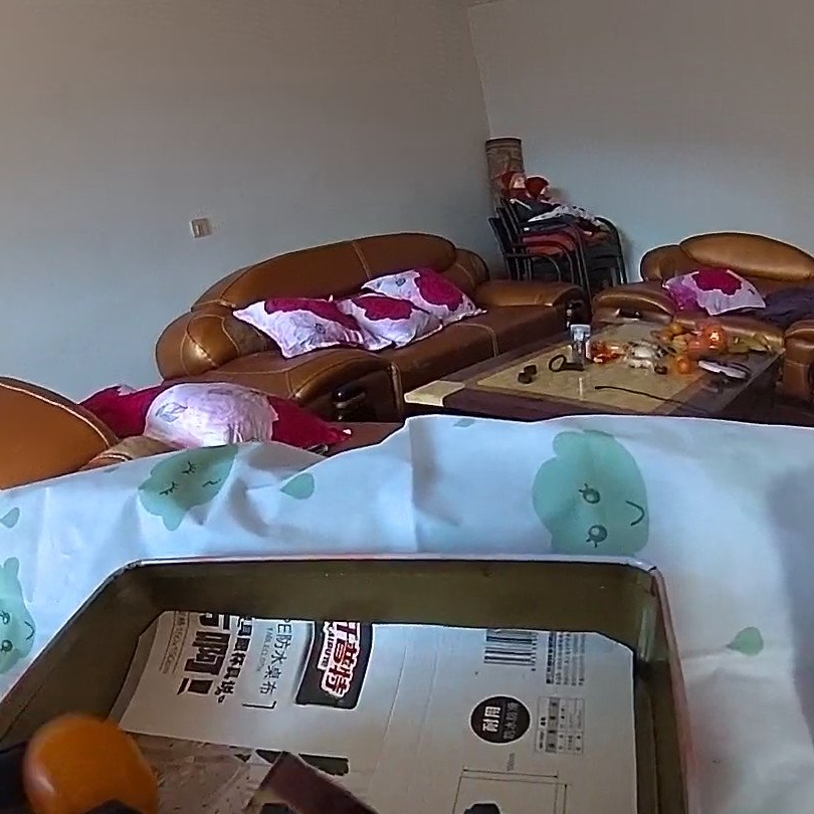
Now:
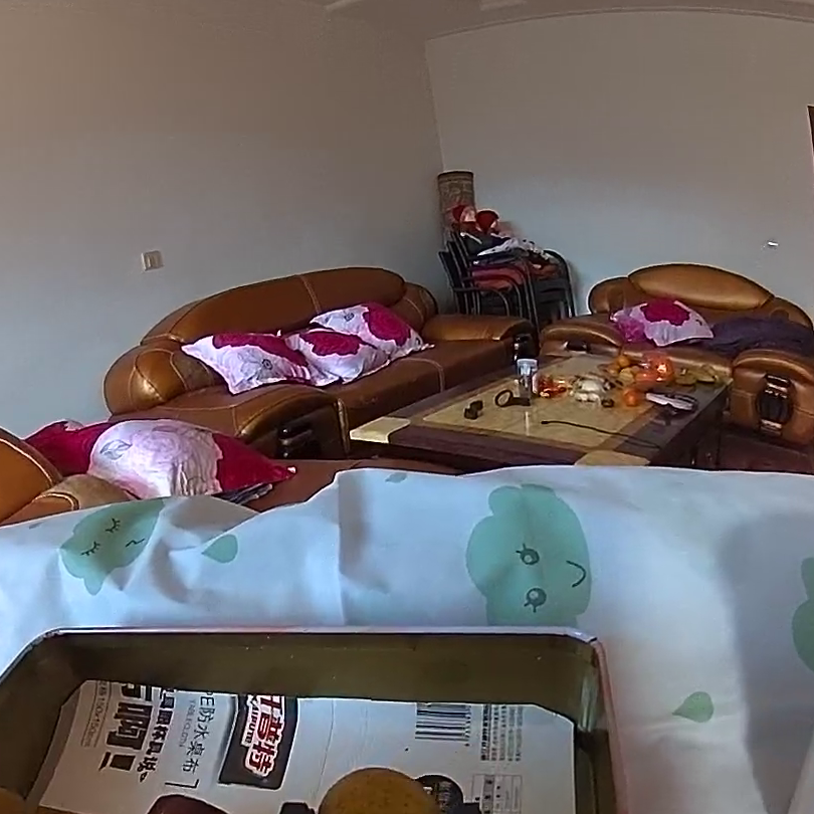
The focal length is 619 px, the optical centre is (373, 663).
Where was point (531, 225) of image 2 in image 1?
[580, 192]
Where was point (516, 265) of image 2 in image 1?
[566, 232]
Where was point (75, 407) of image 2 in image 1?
[127, 373]
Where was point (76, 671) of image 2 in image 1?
[155, 602]
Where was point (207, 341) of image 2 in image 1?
[259, 306]
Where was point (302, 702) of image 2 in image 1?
[377, 628]
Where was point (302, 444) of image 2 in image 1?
[357, 407]
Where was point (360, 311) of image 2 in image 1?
[411, 276]
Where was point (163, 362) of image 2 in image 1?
[215, 327]
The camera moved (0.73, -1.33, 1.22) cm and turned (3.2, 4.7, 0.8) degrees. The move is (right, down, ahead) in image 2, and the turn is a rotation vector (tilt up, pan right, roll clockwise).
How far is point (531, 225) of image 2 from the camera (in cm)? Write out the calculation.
In image 1: (580, 192)
Lens distortion: too large to triangulate
Depth: about 336.3 cm
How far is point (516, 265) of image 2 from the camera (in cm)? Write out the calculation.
In image 1: (566, 232)
Lens distortion: too large to triangulate
Depth: about 316.7 cm
